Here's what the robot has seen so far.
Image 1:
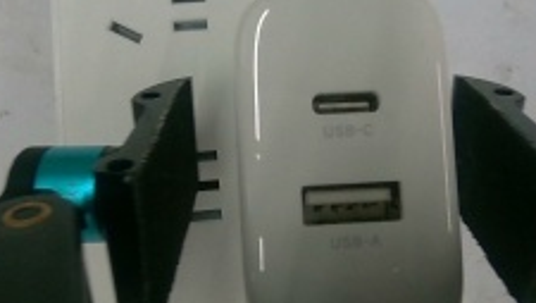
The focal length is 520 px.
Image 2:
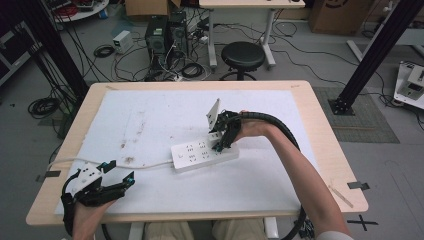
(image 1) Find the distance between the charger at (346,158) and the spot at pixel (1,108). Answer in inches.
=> around 4.2 in
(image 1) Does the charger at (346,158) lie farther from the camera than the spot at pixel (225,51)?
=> nope
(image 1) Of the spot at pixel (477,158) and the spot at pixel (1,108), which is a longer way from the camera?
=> the spot at pixel (1,108)
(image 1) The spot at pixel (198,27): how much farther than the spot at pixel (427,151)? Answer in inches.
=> around 1.6 in
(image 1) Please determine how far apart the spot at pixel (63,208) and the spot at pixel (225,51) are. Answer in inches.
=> around 2.2 in
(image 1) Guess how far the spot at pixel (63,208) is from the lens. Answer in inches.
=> around 2.8 in
